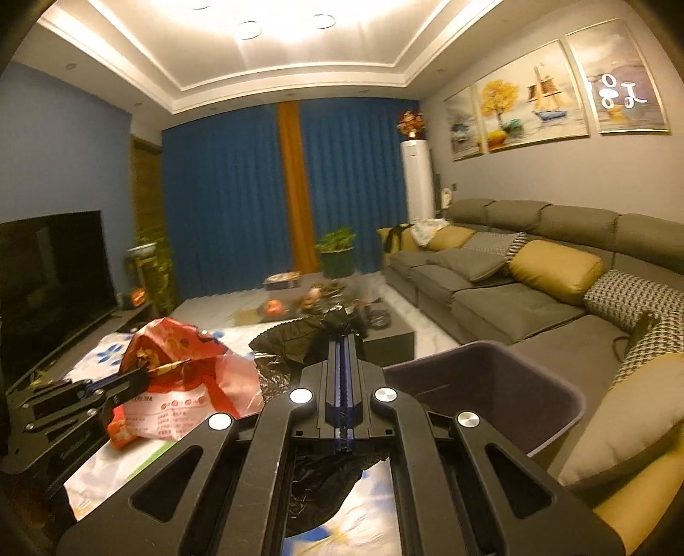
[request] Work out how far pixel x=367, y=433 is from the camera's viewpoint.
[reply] Around 0.2 ft.
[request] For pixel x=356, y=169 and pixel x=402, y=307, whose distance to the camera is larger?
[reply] Pixel x=356, y=169.
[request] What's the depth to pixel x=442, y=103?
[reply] Around 8.5 ft.
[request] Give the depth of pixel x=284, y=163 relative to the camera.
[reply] Around 10.1 ft.
